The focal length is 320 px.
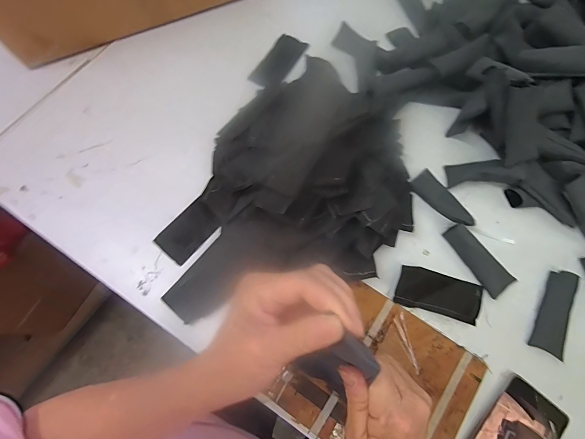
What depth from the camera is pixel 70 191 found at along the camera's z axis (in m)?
0.502

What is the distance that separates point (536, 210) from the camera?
45.5cm

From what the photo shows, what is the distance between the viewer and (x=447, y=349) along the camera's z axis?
1.273 ft

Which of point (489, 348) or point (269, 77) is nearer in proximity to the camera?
point (489, 348)

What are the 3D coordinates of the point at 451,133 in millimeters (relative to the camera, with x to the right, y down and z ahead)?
(249, -135, 494)

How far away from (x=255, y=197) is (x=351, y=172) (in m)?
0.135

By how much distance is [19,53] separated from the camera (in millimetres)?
564

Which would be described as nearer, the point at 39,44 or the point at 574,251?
the point at 574,251

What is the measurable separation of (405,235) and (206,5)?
558mm

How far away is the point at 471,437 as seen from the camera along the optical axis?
0.357m

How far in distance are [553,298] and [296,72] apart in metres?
0.500

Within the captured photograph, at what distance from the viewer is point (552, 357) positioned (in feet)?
1.273

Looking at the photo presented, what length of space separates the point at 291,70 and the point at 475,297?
45.1cm

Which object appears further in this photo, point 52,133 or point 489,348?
point 52,133

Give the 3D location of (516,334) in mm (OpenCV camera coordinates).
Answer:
(286, 147, 399)

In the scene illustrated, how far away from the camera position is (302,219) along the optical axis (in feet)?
1.330

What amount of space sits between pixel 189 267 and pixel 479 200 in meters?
0.422

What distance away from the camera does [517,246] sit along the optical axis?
0.436m

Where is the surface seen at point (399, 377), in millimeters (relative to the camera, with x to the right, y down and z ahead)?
(84, 122, 248)

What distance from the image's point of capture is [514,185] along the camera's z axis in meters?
0.449

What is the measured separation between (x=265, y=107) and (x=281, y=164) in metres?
0.120

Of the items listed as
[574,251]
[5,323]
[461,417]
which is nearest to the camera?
[461,417]

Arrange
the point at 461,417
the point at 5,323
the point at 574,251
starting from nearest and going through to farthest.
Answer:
the point at 461,417 → the point at 574,251 → the point at 5,323
